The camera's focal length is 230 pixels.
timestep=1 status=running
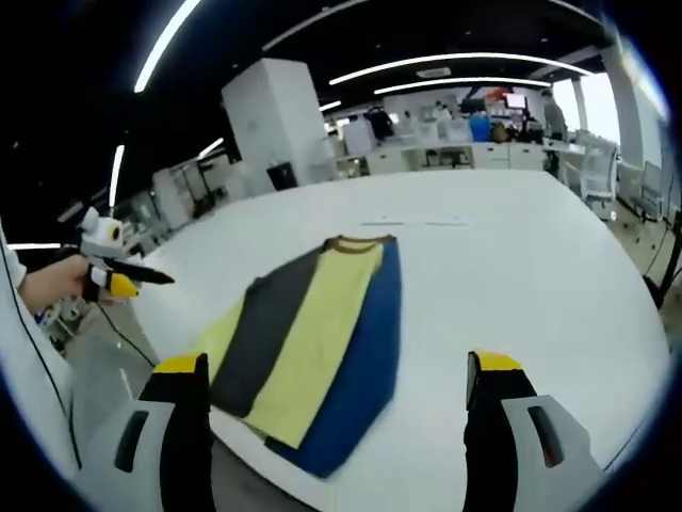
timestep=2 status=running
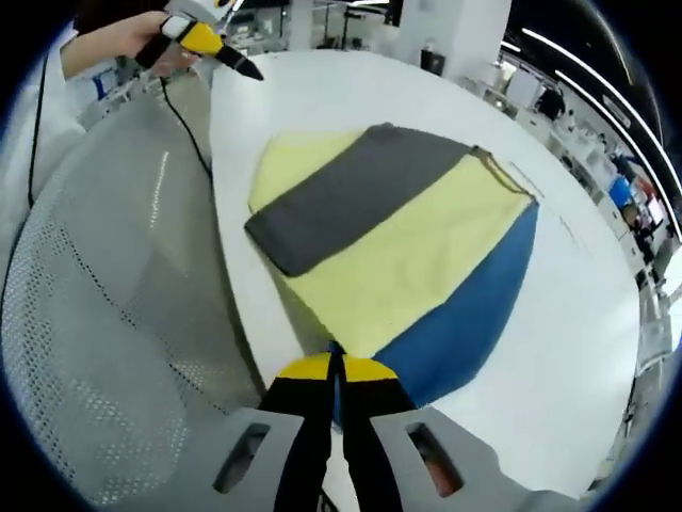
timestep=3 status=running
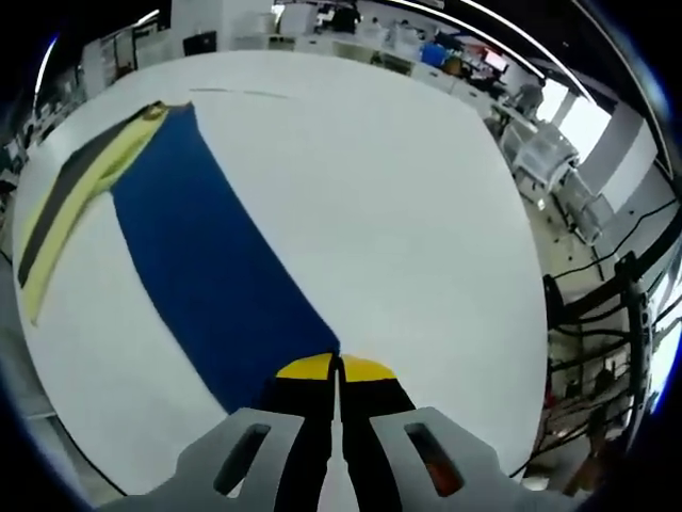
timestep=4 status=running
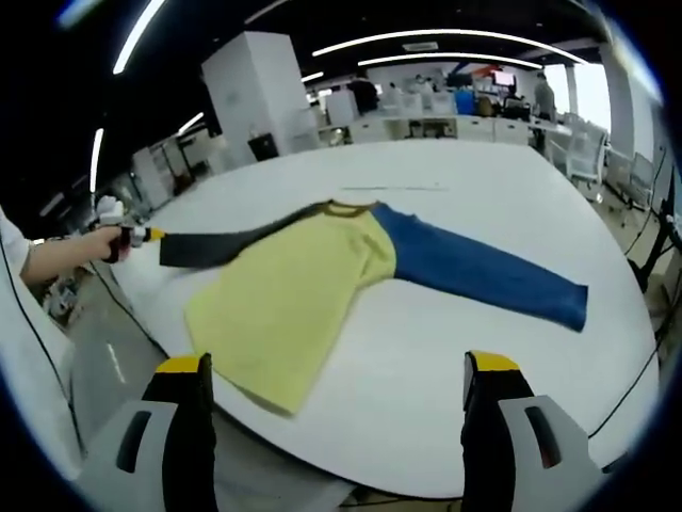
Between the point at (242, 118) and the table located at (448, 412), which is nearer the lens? the table located at (448, 412)
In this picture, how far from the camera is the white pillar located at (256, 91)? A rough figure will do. 2.23 m
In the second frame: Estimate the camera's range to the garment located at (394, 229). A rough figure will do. 0.22 m
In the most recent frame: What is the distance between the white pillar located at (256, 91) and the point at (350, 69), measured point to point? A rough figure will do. 4.16 m
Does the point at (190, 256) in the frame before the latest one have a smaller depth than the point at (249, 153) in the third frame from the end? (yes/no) yes
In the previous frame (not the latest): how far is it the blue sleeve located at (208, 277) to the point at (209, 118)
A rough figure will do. 0.29 m
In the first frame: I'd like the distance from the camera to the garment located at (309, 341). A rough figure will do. 0.29 m
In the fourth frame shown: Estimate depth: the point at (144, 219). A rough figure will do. 4.04 m
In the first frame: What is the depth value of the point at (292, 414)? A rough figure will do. 0.20 m
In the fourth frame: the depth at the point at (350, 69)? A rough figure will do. 4.69 m
